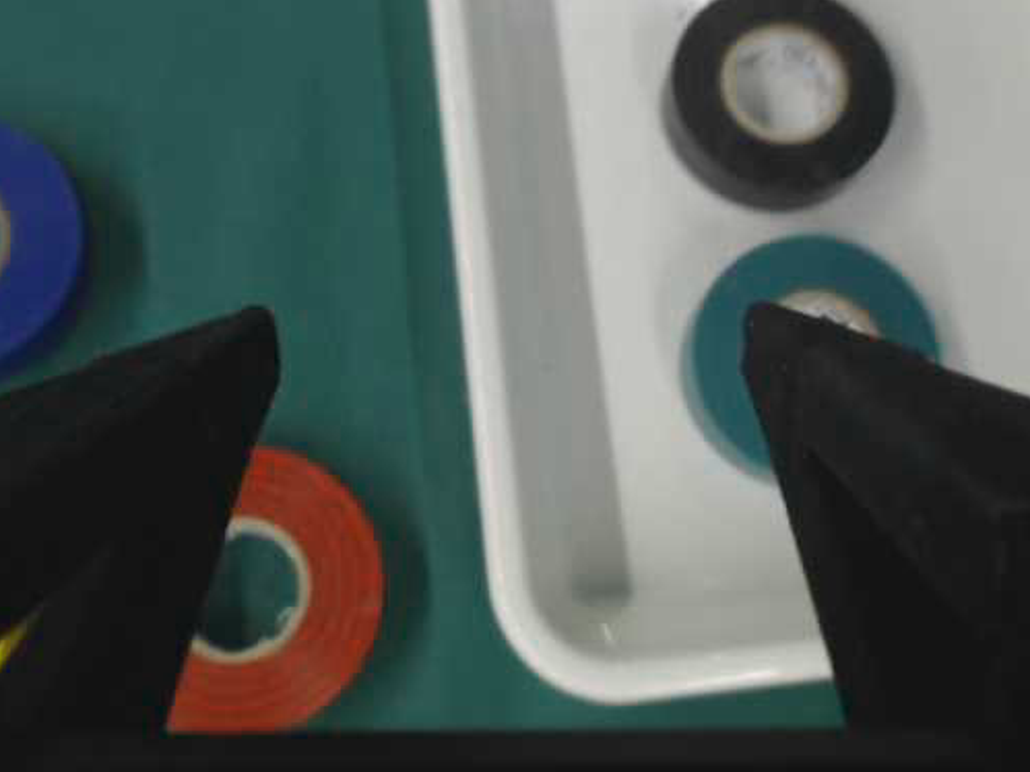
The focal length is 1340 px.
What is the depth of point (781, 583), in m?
0.37
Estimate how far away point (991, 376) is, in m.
0.39
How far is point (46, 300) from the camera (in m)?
0.36
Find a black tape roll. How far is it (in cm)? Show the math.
Position in the image: (779, 38)
Edge pixels: (697, 17), (853, 173)
Size in the image = √((853 − 697)² + (173 − 17)²) = 221 px
Physical size ≈ 6.5 cm
Distance = focal length × physical size / size in the image = 1340 × 6.5 / 221 = 39.4 cm
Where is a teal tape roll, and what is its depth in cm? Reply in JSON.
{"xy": [797, 265], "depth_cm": 37.7}
